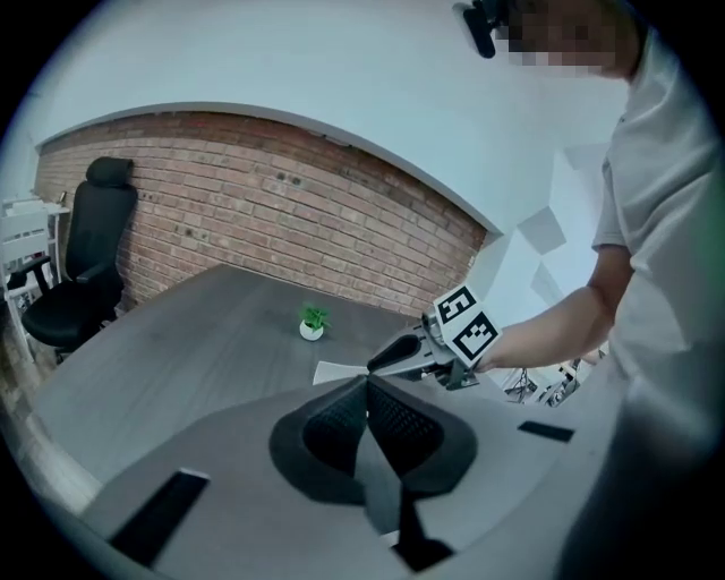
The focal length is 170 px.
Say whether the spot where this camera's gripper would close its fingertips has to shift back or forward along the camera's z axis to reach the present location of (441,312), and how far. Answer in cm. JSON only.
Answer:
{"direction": "forward", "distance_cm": 11.5}

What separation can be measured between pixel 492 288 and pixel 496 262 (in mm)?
151

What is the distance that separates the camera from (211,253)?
0.657 m

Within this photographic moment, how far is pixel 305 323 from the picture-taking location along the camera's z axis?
1.405 ft

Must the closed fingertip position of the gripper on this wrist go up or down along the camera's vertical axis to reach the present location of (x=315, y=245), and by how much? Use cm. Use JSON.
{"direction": "up", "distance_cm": 26.0}

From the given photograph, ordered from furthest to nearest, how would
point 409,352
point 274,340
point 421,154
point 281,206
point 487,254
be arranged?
point 487,254
point 281,206
point 421,154
point 274,340
point 409,352

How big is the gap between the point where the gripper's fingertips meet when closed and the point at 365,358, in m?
0.383

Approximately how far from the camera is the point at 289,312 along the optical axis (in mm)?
540

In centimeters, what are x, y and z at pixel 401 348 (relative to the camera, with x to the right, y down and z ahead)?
(6.5, 9.4, 26.7)

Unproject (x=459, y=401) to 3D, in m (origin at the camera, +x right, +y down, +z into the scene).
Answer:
(0.046, 0.053, 0.066)

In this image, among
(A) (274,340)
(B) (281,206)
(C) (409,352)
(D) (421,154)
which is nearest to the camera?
(C) (409,352)

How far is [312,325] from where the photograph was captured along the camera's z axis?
433 millimetres

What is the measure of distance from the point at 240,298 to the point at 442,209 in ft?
3.247

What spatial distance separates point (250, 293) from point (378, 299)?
0.606m

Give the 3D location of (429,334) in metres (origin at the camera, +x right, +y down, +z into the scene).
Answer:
(0.101, 0.066, 0.239)

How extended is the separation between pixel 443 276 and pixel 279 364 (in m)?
0.933

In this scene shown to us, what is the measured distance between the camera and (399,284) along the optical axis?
2.971 ft

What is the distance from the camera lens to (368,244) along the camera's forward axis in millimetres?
799

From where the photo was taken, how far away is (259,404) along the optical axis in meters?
0.063

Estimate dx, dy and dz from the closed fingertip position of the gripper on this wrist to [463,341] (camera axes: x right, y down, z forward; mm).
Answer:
(114, 8, 73)

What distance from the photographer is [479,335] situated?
0.593ft

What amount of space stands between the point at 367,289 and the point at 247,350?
25.06 inches

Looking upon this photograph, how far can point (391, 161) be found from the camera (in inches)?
24.60

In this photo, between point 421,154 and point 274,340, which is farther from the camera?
point 421,154

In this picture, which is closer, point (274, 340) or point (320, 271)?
point (274, 340)

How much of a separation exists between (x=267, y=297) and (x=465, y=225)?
3.457 feet

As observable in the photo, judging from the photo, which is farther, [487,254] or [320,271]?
[487,254]
